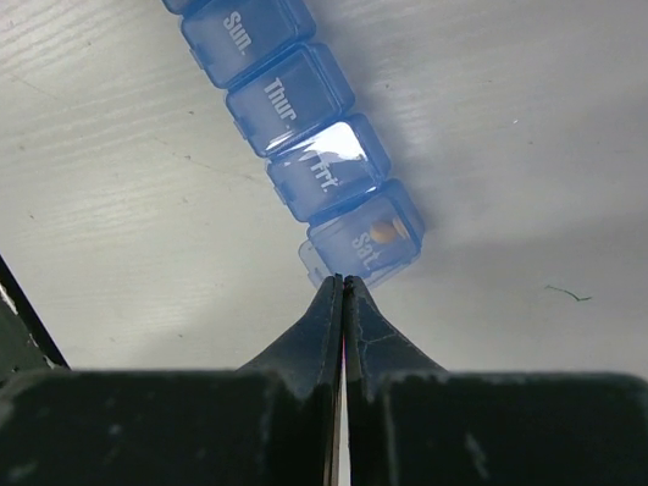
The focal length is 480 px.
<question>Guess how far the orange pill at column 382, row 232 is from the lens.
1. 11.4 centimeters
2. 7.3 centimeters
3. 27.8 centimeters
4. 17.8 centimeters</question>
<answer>4</answer>
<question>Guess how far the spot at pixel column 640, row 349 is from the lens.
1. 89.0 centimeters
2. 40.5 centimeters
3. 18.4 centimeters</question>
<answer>3</answer>
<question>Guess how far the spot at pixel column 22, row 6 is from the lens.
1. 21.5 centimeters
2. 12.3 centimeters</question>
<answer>1</answer>
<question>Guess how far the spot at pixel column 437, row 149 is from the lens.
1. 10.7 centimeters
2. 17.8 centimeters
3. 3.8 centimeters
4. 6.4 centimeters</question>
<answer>2</answer>
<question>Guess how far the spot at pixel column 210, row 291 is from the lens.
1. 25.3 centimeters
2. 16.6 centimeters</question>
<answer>1</answer>
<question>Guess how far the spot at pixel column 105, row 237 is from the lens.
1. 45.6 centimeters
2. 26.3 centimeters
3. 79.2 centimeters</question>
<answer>2</answer>
